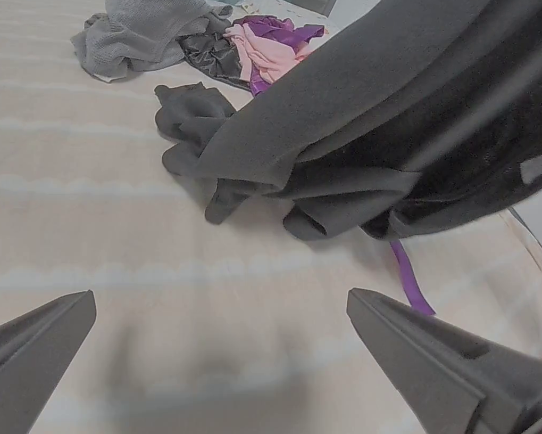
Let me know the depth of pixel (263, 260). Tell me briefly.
Looks like 22.5 centimeters.

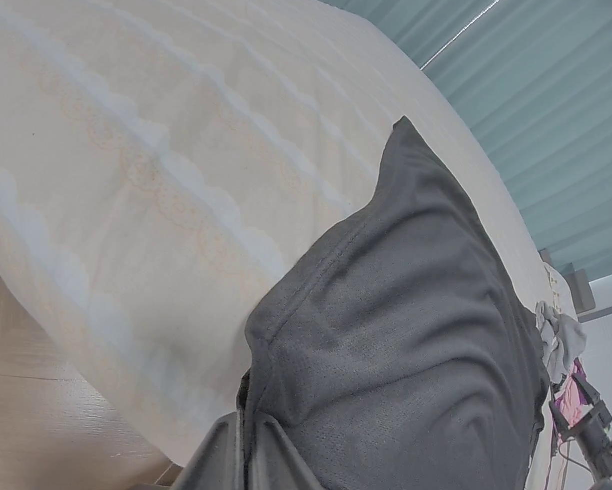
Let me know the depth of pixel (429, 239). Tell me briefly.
Looks like 23.0 centimeters.

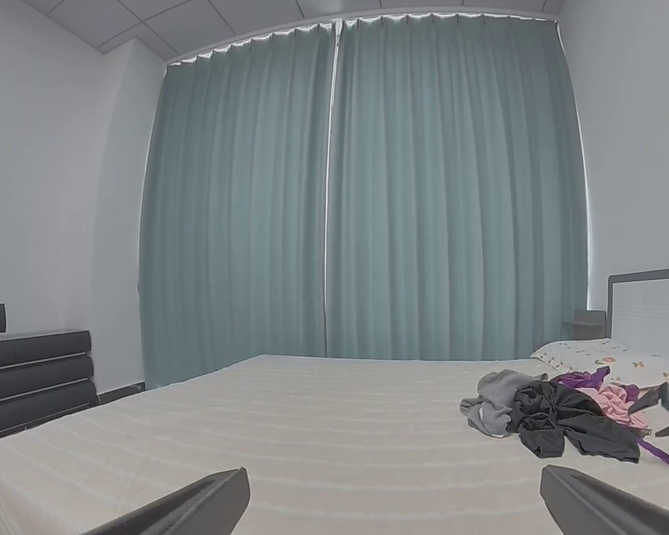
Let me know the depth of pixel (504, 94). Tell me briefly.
Looks like 187.8 centimeters.

